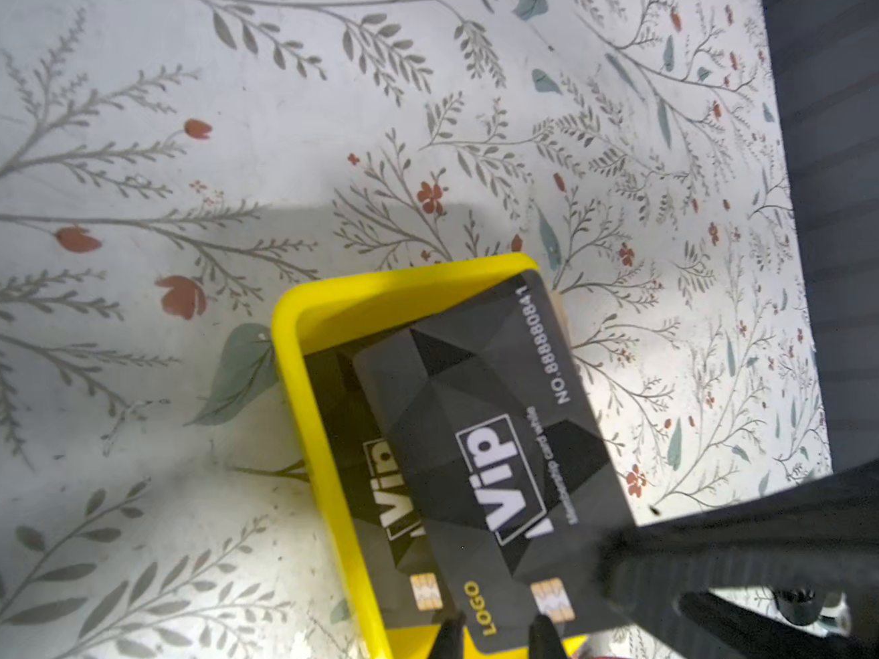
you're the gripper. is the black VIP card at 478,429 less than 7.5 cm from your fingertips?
Yep
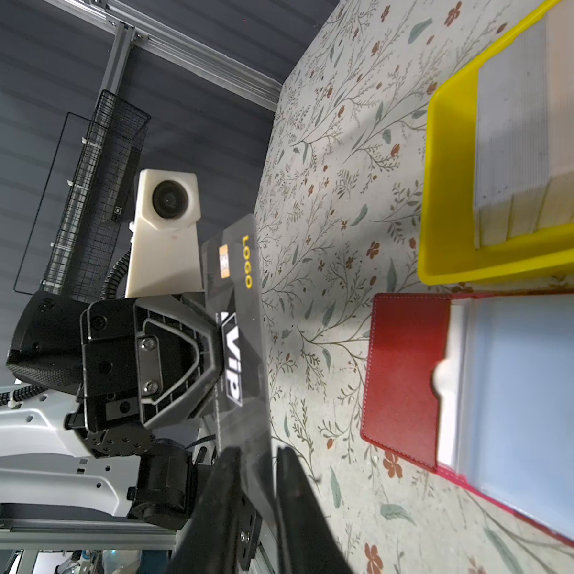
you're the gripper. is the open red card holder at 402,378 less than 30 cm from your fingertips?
Yep
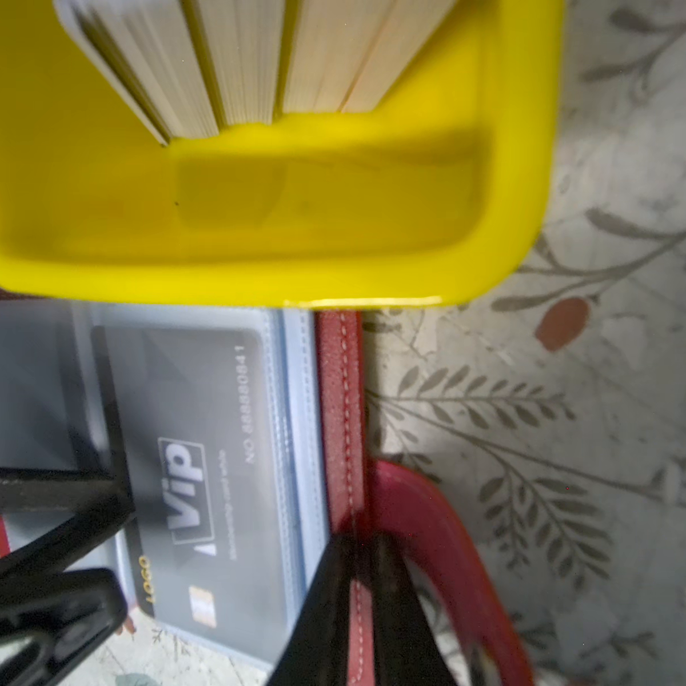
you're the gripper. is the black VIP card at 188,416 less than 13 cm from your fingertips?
Yep
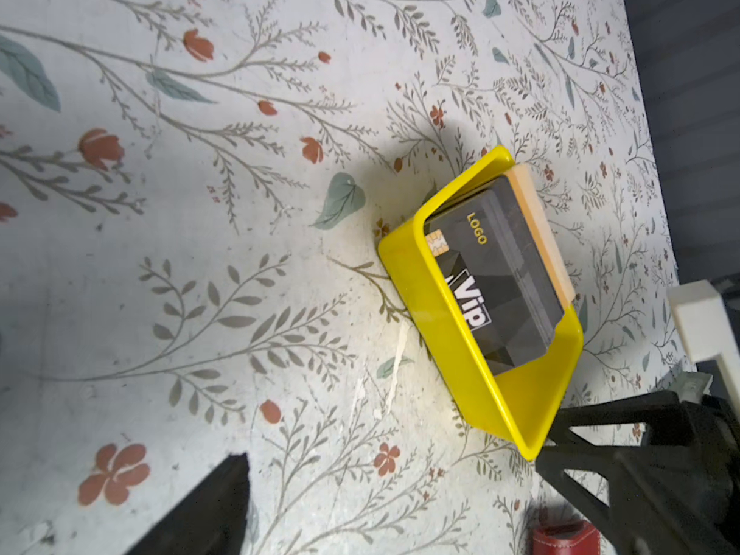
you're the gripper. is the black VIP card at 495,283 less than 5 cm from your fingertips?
Nope
